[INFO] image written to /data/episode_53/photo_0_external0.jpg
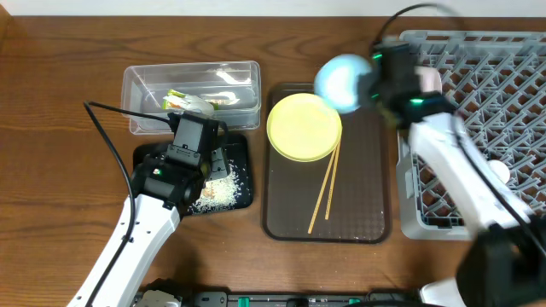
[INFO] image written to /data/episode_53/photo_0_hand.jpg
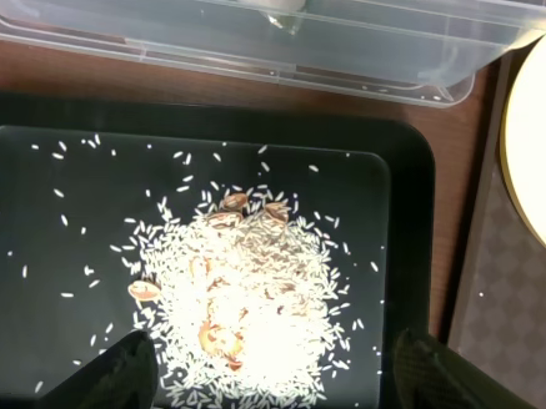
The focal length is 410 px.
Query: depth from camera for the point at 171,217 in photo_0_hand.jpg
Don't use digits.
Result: Twenty-four centimetres
